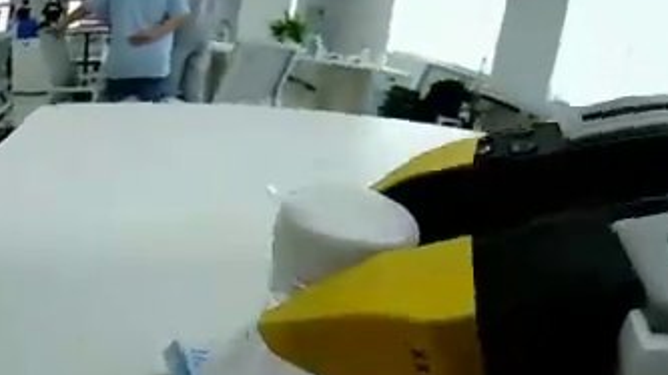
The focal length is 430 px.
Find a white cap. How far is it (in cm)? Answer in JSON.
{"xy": [331, 225], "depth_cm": 8.3}
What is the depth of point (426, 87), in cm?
280.5
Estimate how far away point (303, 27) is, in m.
3.443
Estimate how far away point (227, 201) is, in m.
0.518
